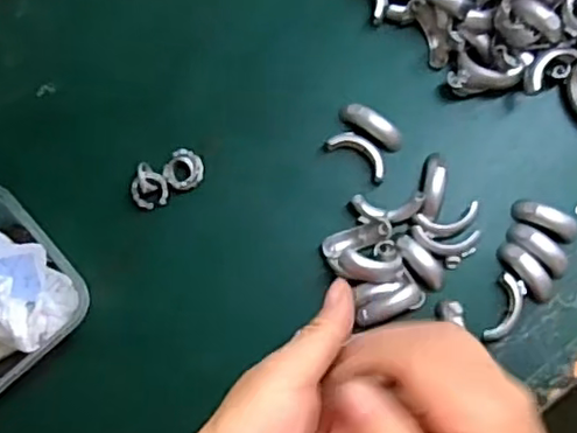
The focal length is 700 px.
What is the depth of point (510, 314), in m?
0.493
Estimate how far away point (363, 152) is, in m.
0.500
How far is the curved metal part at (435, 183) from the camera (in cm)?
50.8
